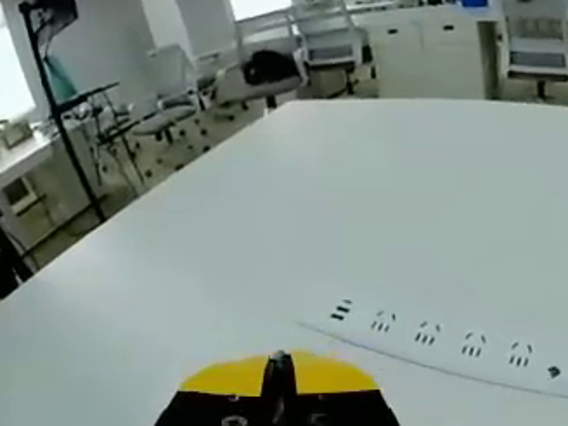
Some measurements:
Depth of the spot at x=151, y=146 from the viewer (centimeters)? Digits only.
358.6

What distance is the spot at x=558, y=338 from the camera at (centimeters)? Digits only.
23.0

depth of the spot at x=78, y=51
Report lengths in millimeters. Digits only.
3811

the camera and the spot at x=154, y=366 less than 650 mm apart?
yes

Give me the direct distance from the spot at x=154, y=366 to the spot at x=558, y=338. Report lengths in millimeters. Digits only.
369

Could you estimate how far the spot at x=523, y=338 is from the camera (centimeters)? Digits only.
24.6

